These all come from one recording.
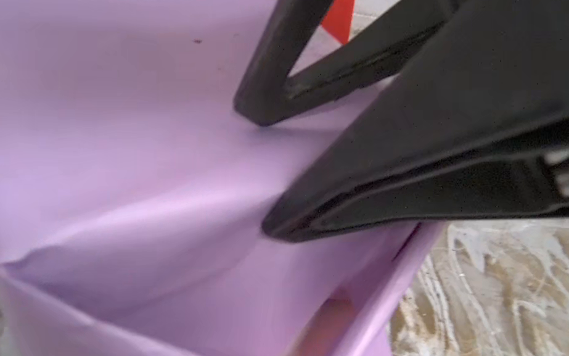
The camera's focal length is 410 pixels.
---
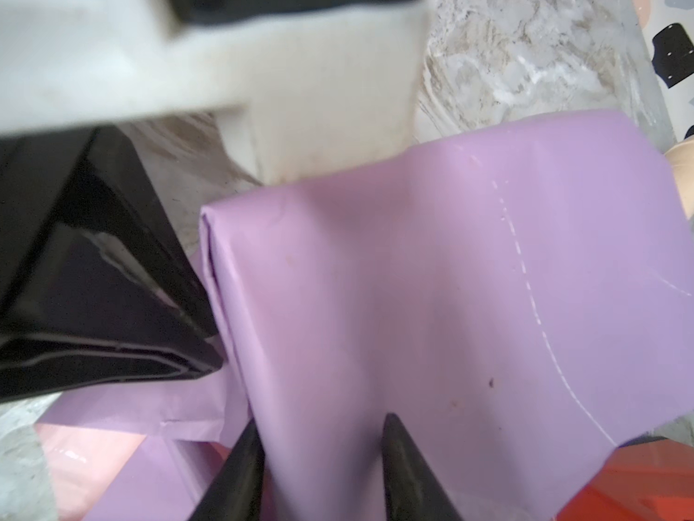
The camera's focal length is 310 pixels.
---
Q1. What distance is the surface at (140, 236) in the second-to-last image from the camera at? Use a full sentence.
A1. The depth of the surface at (140, 236) in the second-to-last image is 8.5 cm.

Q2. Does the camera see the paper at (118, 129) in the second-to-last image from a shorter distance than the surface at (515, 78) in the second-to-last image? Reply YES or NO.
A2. NO

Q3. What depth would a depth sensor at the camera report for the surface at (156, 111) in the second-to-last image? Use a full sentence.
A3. The distance between the lens and the surface at (156, 111) in the second-to-last image is 11.5 cm.

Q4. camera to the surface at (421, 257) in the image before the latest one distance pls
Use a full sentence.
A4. Seen from the camera, the surface at (421, 257) in the image before the latest one lies at a depth of 13.5 cm.

